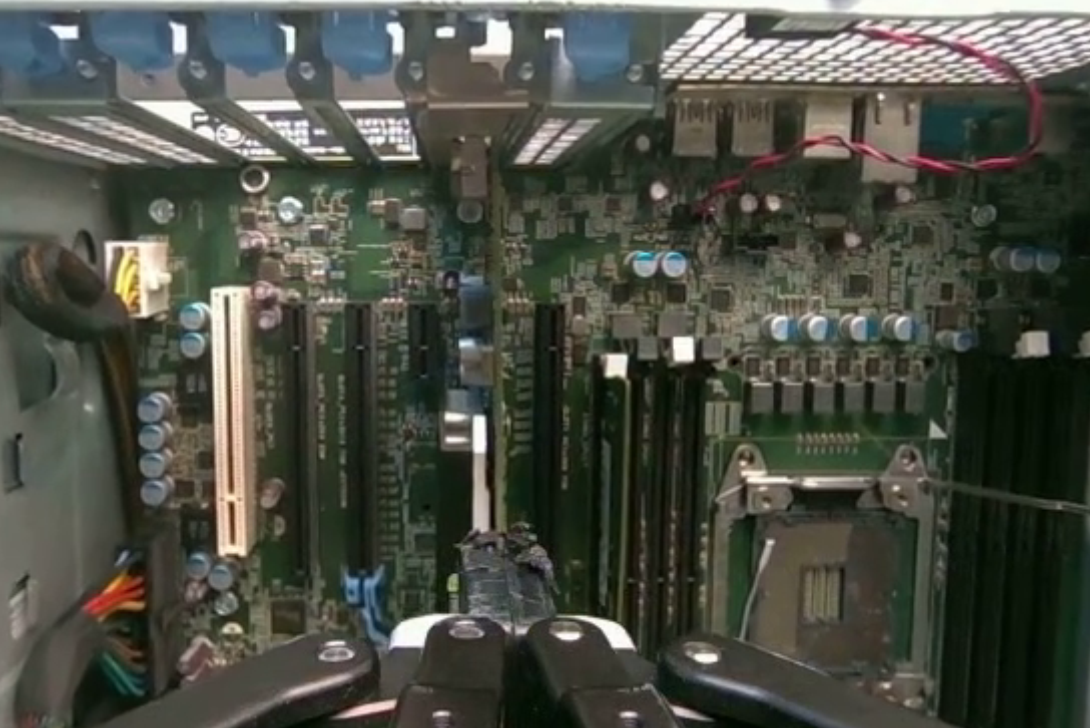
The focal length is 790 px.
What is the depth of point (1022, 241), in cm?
26.1
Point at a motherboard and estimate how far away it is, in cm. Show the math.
Pixel: (668, 378)
Endpoints: (143, 390), (958, 407)
Apparent span = sqrt((958 - 143)**2 + (407 - 390)**2) = 815 px
Physical span ~ 27.4 cm
Distance from the camera = focal length * physical span / apparent span = 790 * 27.4 / 815 = 26.6 cm
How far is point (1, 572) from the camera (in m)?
0.196
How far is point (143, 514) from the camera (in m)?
0.260
